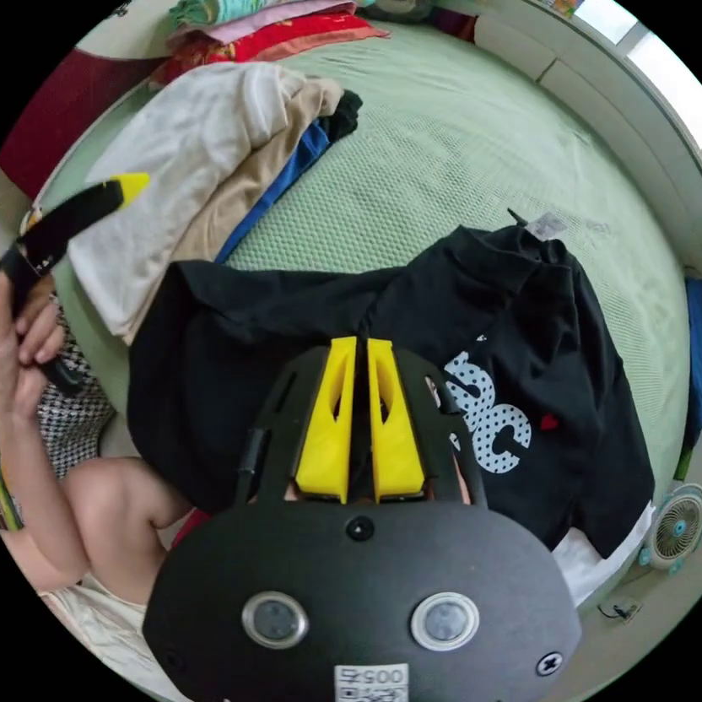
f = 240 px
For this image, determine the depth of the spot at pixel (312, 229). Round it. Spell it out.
Nine inches.

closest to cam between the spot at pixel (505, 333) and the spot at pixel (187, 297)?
The spot at pixel (187, 297).

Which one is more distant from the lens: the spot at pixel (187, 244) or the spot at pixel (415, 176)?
The spot at pixel (415, 176).

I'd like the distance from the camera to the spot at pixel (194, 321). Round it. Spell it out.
Seven inches.

